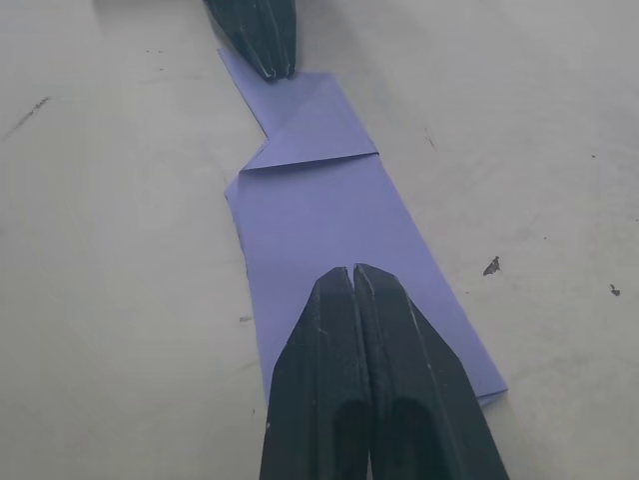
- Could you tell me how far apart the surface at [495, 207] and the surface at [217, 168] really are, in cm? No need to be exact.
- about 9cm
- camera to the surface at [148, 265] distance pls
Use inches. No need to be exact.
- about 4in
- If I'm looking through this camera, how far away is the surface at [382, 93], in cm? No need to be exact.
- about 15cm
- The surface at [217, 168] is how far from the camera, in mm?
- about 122mm
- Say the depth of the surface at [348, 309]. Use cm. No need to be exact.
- about 7cm
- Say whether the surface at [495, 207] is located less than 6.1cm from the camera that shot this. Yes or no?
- no
